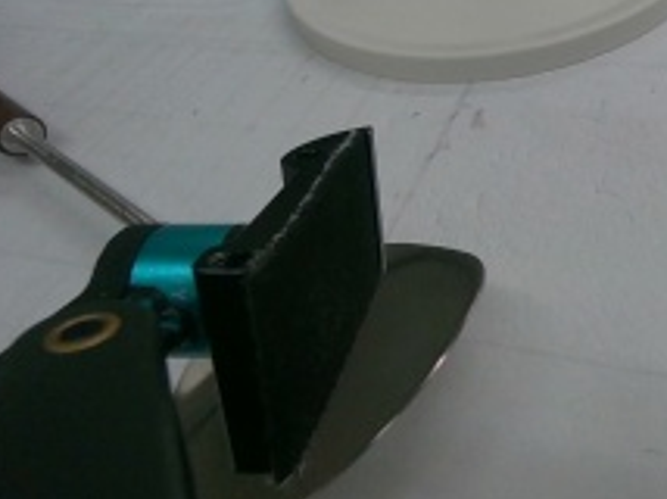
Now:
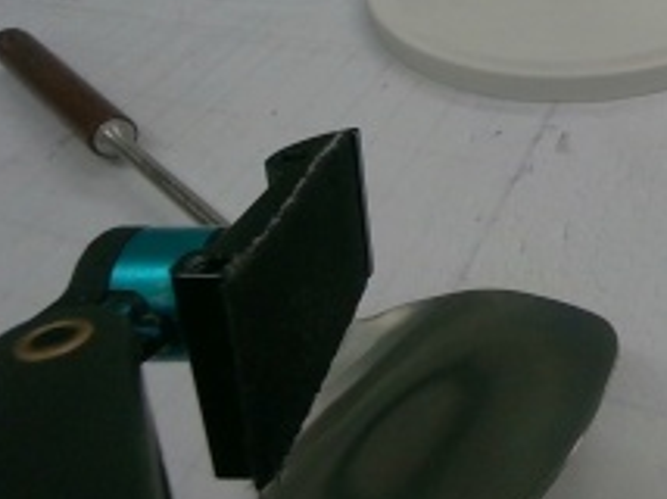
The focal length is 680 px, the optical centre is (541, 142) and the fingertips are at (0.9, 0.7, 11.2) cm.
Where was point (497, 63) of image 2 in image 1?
[412, 48]
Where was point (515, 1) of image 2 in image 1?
out of view
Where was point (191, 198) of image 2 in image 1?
[115, 197]
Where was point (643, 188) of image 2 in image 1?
[553, 155]
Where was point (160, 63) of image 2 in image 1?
[78, 73]
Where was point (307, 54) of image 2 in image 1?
[227, 54]
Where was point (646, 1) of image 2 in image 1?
out of view
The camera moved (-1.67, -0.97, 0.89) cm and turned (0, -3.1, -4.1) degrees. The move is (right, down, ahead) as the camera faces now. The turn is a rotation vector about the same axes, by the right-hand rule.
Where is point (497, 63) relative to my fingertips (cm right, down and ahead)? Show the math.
Same point in image 1: (412, 48)
Lens distortion: small
Without the rotation = (412, 48) rotated by (0, 3.1, 4.1) degrees = (457, 41)
Shift in x = 457 - 497 = -40 px
Pixels from centre = 457 - 541 = -84 px
Depth = (focal length * move right - pixels from centre * move ahead) / shift = (680 * (-1.67) - (-84) * 0.89) / (-40) = (-1135.6 - (-74.76)) / (-40) = -1060.84 / (-40) = 26.5 cm
Right of the camera = (x - centre x) * depth / focal length = (497 - 541) * 26.5 / 680 = -1.7 cm
Down from the camera = (y - centre y) * depth / focal length = (63 - 142) * 26.5 / 680 = -3.1 cm
Offset = (right, down, depth) - fingertips = (-1.7, -3.1, 26.5) - (0.9, 0.7, 11.2) = (-2.6, -3.8, 15.3) cm
Between the fingers? no
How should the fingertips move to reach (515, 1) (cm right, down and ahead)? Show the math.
Same point in image 1: out of view, so can't triangulate
Estimated depth ≈ 29.7 cm
Right of the camera = (x - centre x) * depth / focal length = (515 - 541) * 29.7 / 680 = -1.1 cm
Down from the camera = (y - centre y) * depth / focal length = (1 - 142) * 29.7 / 680 = -6.2 cm
Offset = (right, down, depth) - fingertips = (-1.1, -6.2, 29.7) - (0.9, 0.7, 11.2) = (-2.0, -6.9, 18.5) cm
Between the fingers? no
